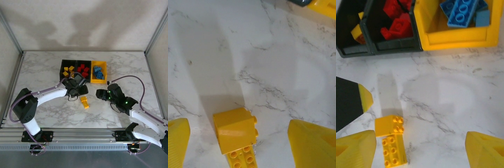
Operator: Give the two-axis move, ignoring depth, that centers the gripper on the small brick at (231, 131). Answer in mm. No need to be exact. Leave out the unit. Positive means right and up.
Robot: (-8, -35)
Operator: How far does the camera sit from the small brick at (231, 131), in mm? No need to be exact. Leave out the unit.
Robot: 135
